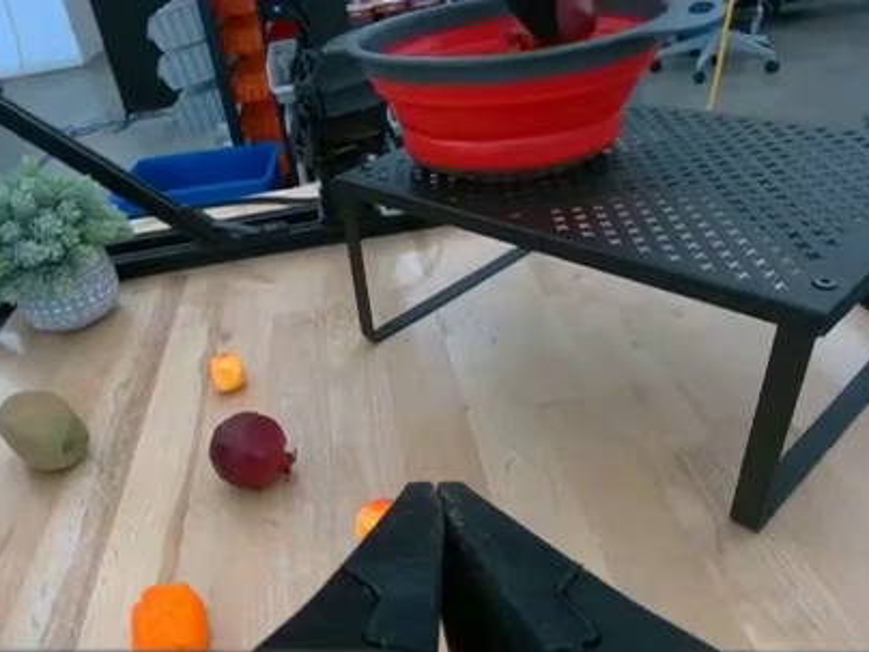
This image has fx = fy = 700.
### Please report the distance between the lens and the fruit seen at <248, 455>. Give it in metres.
approx. 0.424 metres

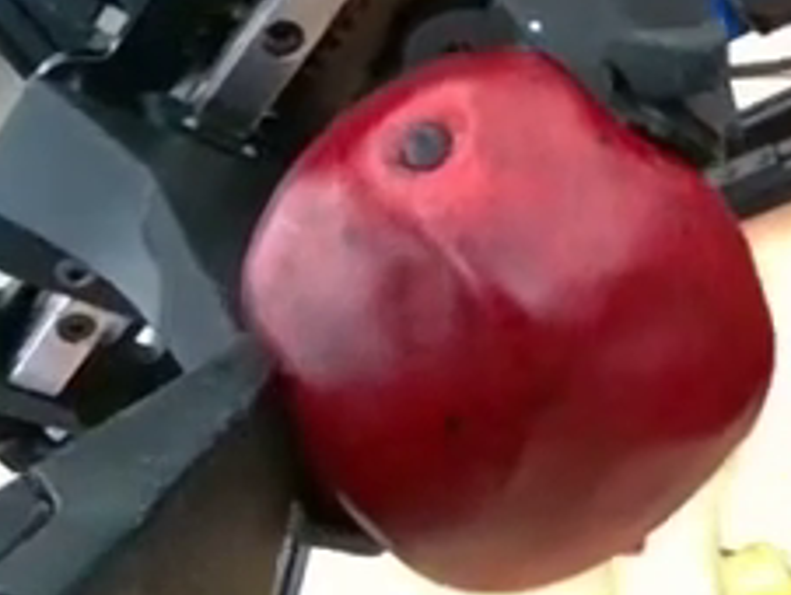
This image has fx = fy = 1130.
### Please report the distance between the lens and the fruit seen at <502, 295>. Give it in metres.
approx. 0.090 metres

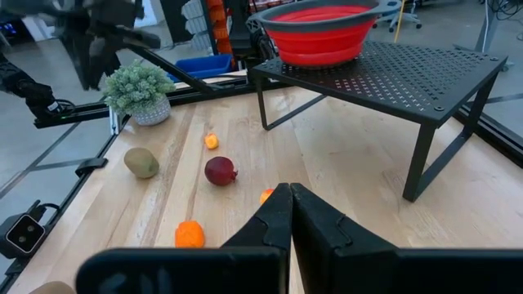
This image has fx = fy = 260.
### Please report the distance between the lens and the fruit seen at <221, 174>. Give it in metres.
approx. 0.424 metres

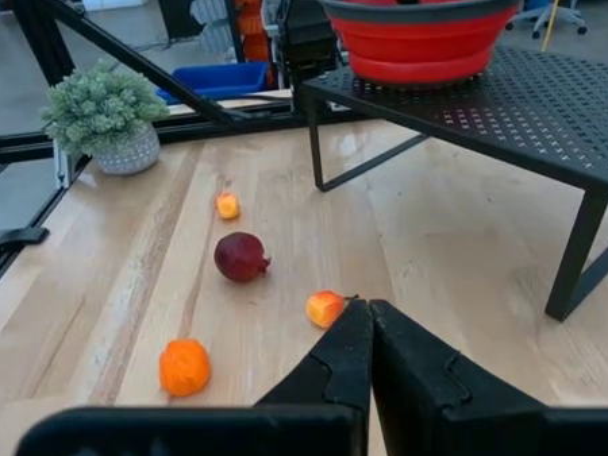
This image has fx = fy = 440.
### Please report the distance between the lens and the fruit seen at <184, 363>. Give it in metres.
approx. 0.331 metres

